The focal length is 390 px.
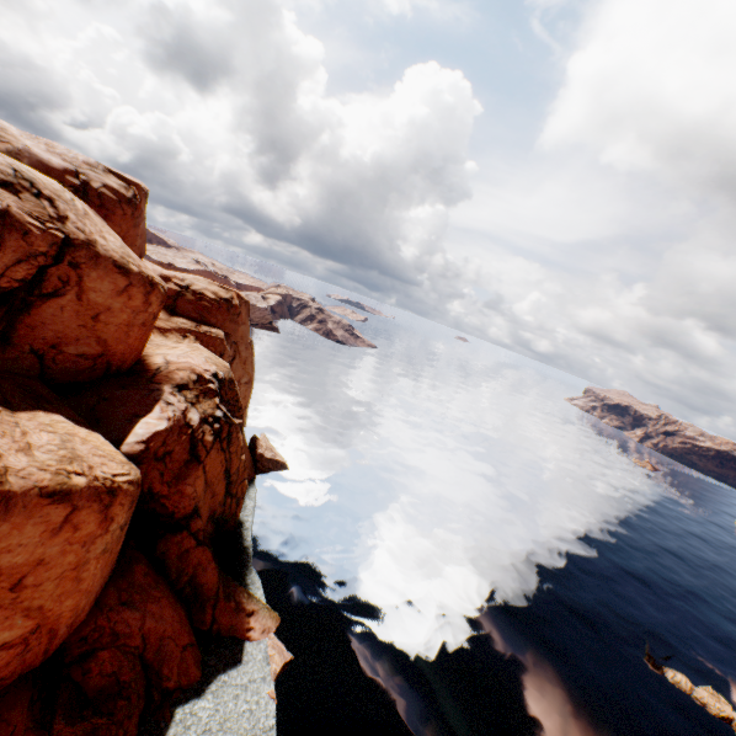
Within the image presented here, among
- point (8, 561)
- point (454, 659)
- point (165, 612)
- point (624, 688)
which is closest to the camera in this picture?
point (8, 561)

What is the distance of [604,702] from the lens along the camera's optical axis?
3544cm

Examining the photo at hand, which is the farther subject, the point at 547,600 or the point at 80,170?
the point at 547,600

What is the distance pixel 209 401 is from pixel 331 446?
35010 millimetres

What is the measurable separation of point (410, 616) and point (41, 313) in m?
37.6

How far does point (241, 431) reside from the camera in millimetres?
37409

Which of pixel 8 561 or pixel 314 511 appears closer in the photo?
pixel 8 561

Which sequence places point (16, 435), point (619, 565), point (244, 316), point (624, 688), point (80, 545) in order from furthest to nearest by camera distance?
1. point (619, 565)
2. point (244, 316)
3. point (624, 688)
4. point (80, 545)
5. point (16, 435)

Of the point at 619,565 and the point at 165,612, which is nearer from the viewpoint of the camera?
the point at 165,612

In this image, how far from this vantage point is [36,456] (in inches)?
679

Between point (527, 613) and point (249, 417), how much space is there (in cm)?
4518

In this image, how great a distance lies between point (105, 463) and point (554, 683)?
40414mm

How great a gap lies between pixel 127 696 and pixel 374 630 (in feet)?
65.0

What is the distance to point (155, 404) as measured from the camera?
88.1 feet

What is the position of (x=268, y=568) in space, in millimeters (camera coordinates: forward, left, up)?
(35859, 9038, -18148)

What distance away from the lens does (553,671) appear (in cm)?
3657

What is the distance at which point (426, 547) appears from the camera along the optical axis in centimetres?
4745

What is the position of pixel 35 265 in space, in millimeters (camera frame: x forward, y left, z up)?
(21592, 18728, 5761)

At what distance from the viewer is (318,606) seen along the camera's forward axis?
33.9 meters

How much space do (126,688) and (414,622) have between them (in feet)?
79.3

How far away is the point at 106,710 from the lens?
61.0ft

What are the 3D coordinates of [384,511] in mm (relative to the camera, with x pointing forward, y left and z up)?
(51445, -2076, -18591)

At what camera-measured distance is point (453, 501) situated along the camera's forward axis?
199ft
